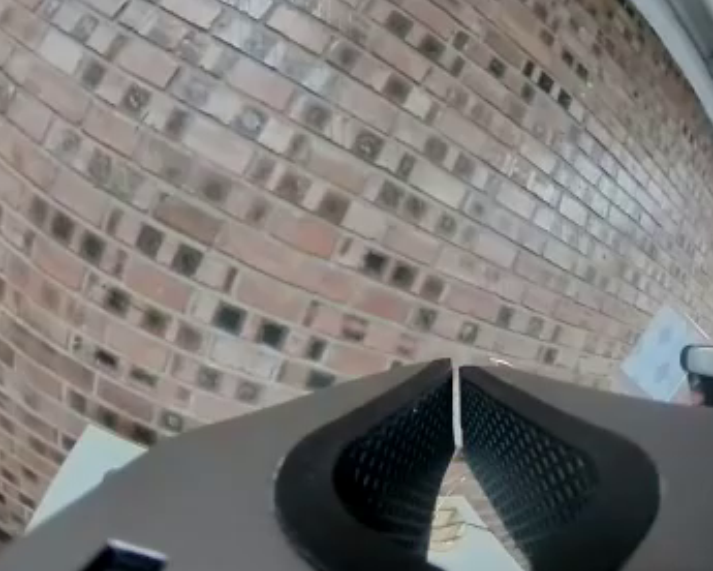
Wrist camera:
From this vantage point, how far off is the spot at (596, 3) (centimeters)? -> 47.8
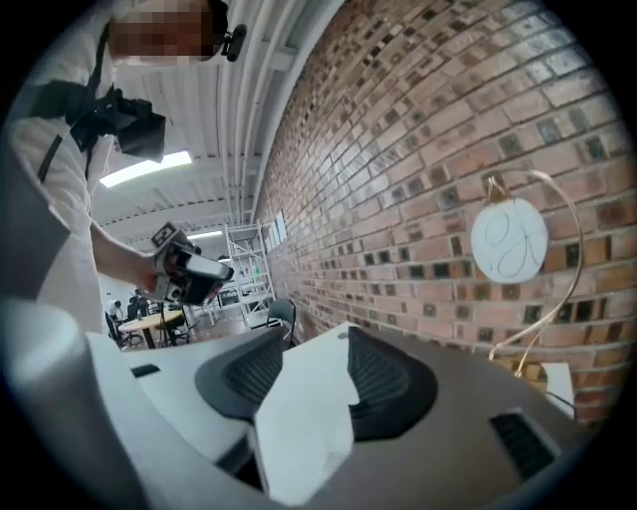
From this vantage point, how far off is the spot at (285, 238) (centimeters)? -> 148.0
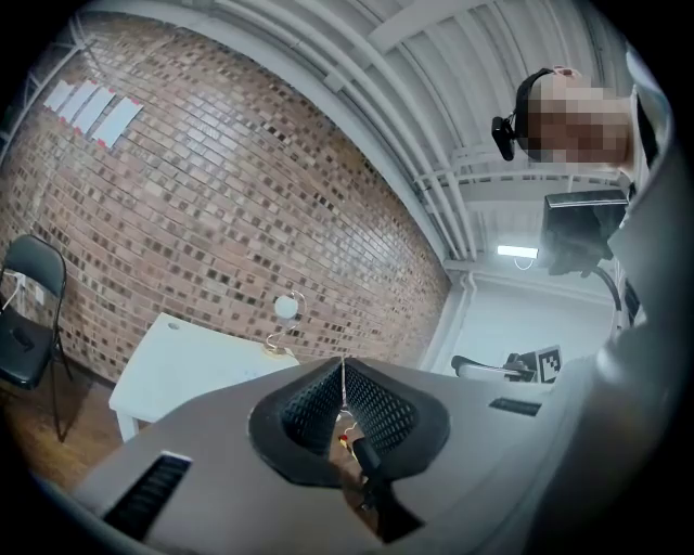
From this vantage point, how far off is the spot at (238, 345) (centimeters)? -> 77.5
